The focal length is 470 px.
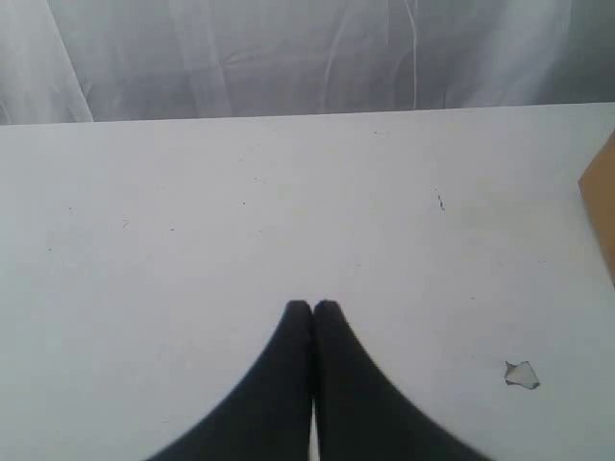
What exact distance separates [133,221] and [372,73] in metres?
0.468

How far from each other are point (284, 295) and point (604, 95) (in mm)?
643

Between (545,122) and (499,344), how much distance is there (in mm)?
415

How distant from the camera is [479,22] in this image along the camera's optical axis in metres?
0.727

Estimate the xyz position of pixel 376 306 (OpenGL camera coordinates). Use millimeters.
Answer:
(55, -77, -373)

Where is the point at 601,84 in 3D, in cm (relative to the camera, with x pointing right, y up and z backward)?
(45.2, 19.2, -73.2)

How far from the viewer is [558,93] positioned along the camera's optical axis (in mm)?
752

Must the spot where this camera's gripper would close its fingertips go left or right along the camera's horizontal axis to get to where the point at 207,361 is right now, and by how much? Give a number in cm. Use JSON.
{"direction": "left", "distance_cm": 7.2}

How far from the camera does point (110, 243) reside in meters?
0.470

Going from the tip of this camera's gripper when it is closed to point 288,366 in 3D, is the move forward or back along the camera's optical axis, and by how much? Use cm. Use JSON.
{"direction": "back", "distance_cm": 3.5}

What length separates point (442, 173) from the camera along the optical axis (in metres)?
0.545

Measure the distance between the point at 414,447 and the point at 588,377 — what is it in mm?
306

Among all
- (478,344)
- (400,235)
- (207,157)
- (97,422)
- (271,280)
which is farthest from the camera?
(207,157)

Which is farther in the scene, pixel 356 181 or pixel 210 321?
pixel 356 181

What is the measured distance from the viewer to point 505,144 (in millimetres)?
594

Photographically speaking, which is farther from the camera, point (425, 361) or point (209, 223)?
point (209, 223)

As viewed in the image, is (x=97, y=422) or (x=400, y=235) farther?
(x=400, y=235)

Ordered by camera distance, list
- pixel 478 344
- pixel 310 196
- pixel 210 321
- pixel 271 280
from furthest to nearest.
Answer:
1. pixel 310 196
2. pixel 271 280
3. pixel 210 321
4. pixel 478 344

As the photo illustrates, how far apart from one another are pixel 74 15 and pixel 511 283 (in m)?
0.740

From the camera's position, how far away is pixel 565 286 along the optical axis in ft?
1.237

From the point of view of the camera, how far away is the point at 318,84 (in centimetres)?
79.5

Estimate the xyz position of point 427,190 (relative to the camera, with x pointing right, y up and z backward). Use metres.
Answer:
(0.132, 0.020, -0.515)

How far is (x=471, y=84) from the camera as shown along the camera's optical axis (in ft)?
2.549

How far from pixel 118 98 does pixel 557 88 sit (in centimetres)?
71.9

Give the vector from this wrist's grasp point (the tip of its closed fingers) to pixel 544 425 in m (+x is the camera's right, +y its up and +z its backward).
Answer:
(0.138, -0.096, -0.161)

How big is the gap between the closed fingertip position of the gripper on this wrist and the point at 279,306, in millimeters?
265

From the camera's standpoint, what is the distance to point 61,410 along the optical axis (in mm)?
311
